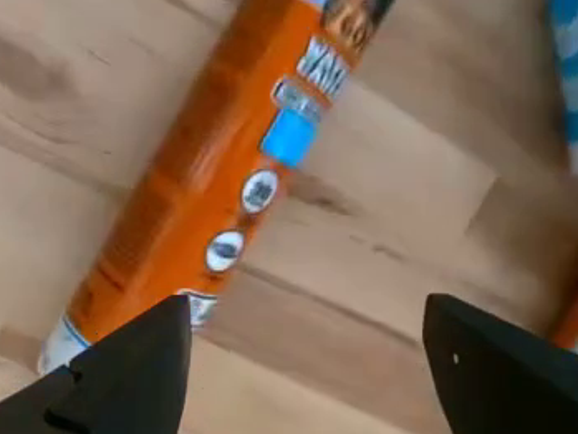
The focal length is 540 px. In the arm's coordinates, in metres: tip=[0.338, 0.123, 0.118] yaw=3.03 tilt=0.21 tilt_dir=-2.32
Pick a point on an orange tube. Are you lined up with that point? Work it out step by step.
Orange tube: pixel (222, 173)
Spot straight below the gripper: (265, 228)
Error right in the image ~ -0.015 m
Error up in the image ~ 0.021 m
Image right, in the arm's axes = (cos(yaw), sin(yaw)) = (cos(3.03), sin(3.03)) = (-0.994, 0.111)
Image up, in the arm's axes = (-sin(yaw), cos(yaw)) = (-0.111, -0.994)
Move = error right * image right + error up * image up = -0.015 * (-0.994, 0.111) + 0.021 * (-0.111, -0.994) = (0.013, -0.023) m
Target = tip + move = (0.338, 0.123) + (0.013, -0.023) = (0.351, 0.100) m
Length of the move = sqrt(0.013**2 + (-0.023)**2) = 0.026 m
Lined up (within 0.02 m)? 0.026 >= 0.02, so no
